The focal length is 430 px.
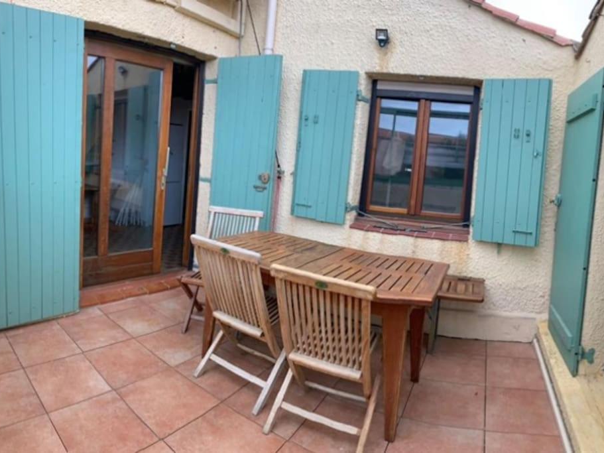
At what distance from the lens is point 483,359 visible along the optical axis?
10.5 ft

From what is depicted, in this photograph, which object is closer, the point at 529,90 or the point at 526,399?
the point at 526,399

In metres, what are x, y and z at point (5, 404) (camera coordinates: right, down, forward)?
(-1.54, 0.93, 2.17)

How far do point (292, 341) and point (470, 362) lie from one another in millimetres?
1640

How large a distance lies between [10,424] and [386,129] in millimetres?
3378

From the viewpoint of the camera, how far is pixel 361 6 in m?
3.68

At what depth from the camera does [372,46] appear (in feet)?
12.0

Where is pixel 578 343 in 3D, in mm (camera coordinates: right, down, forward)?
(1611, 685, 2556)

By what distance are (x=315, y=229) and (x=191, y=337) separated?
1443 millimetres

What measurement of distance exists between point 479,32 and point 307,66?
4.69ft

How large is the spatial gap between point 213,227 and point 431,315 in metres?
1.91

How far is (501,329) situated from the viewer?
353cm

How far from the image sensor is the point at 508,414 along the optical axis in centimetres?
249

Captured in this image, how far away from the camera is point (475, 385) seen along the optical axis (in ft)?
9.29

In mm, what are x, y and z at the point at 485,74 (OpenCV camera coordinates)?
(1453, -1203, 3446)

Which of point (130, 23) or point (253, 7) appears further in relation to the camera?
point (253, 7)

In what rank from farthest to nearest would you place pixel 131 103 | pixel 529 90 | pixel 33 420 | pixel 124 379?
pixel 131 103 → pixel 529 90 → pixel 124 379 → pixel 33 420

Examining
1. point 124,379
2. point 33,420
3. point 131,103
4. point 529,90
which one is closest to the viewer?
point 33,420

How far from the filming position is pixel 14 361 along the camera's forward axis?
2.60m

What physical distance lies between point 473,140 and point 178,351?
2897 mm

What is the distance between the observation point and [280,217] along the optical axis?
13.3 ft

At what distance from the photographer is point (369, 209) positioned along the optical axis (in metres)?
3.96

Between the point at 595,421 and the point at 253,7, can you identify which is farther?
the point at 253,7
